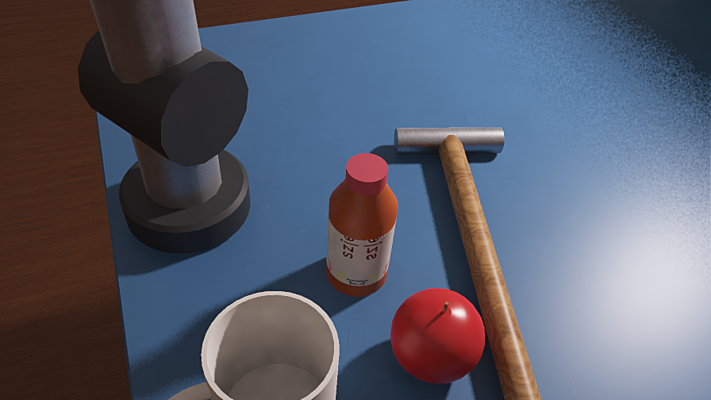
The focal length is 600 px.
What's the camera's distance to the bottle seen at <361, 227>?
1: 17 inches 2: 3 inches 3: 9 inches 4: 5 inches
1: 17 inches
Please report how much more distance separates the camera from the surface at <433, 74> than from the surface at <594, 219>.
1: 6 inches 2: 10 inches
1: 6 inches
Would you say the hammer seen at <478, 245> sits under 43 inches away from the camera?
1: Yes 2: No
1: Yes
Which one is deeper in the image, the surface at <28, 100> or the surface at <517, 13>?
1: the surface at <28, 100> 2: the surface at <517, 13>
1: the surface at <28, 100>
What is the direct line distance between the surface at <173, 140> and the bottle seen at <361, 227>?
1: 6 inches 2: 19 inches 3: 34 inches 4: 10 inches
1: 6 inches
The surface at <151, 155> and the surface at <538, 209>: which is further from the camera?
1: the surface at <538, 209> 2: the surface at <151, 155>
1: the surface at <538, 209>
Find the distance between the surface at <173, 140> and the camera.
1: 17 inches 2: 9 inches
1: 17 inches
